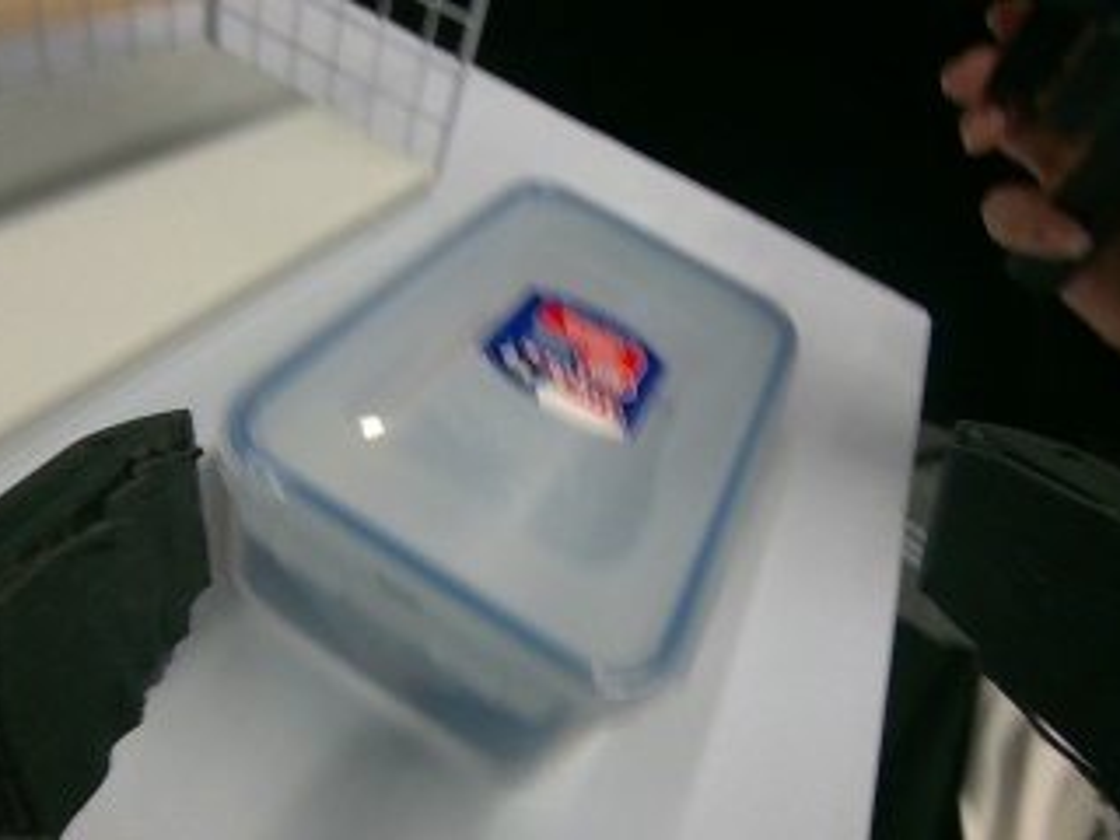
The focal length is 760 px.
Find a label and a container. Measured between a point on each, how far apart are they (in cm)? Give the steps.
Label: pixel (568, 355), depth ~ 22.7 cm
Container: pixel (491, 456), depth ~ 19.4 cm
Offset in the image plane ~ 3.7 cm
Depth offset = 22.7 - 19.4 = 3.3 cm
Straight-line distance = sqrt(offset in the image plane**2 + depth offset**2) = sqrt(3.7**2 + 3.3**2) = 5.0 cm
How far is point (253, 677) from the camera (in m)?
0.208
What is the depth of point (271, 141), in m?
0.368
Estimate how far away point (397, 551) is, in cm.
16.7
